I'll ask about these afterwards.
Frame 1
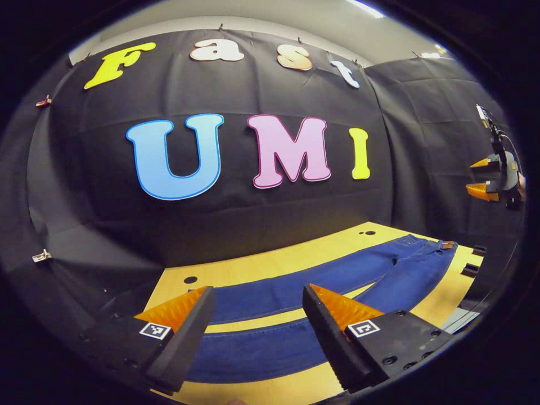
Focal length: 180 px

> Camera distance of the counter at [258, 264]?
approx. 594 millimeters
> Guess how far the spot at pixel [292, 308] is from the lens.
approx. 356 millimeters
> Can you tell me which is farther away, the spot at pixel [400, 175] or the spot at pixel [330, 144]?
the spot at pixel [400, 175]
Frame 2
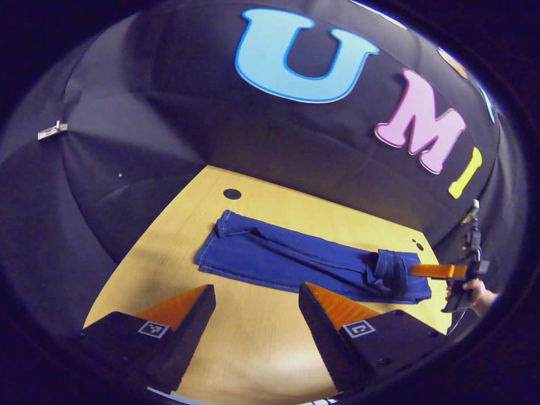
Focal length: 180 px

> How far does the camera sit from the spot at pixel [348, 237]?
approx. 477 millimeters
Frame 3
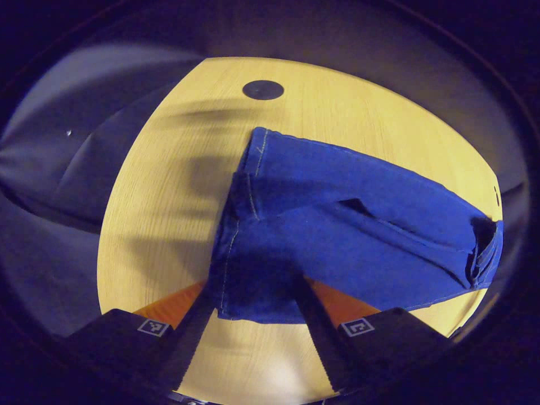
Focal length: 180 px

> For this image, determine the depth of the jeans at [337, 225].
approx. 144 millimeters
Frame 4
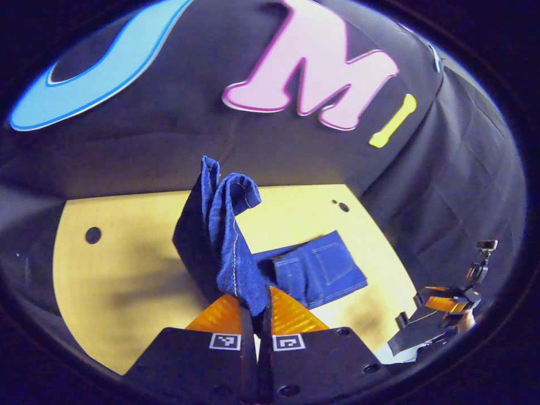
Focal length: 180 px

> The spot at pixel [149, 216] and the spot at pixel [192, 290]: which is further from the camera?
the spot at pixel [149, 216]
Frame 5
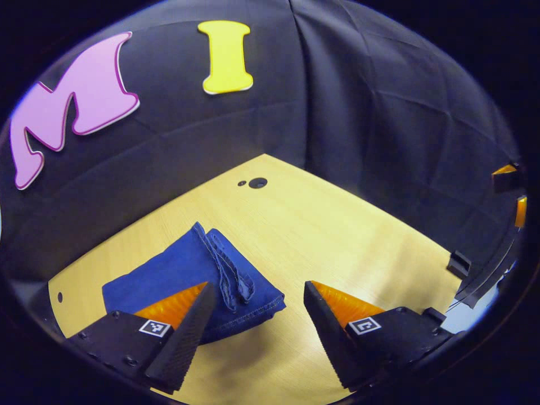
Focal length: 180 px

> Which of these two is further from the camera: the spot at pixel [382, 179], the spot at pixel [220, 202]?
the spot at pixel [382, 179]
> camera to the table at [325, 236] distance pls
approx. 394 millimeters
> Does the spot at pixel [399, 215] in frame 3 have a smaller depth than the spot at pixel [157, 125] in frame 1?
yep
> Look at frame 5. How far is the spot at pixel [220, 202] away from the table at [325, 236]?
approx. 293 millimeters
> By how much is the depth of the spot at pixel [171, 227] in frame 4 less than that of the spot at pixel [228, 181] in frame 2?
155 millimeters
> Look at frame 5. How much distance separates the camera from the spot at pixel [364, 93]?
approx. 444 millimeters
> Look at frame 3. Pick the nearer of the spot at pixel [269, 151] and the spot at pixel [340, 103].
the spot at pixel [269, 151]
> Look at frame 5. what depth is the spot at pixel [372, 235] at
approx. 383 millimeters
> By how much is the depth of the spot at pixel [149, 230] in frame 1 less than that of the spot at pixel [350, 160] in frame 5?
134 millimeters
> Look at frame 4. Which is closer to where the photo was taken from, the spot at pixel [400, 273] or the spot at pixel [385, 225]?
the spot at pixel [400, 273]
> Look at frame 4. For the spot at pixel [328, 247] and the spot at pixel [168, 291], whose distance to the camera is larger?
the spot at pixel [328, 247]
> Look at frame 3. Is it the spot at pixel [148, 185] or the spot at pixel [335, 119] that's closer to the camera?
the spot at pixel [148, 185]
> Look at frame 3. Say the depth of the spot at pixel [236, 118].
approx. 170 millimeters
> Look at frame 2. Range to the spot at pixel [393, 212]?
approx. 566 millimeters
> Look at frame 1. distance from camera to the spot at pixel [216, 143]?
approx. 493 millimeters
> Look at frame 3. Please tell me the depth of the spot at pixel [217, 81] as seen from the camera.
approx. 186 millimeters
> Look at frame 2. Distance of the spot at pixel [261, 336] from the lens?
approx. 206 millimeters
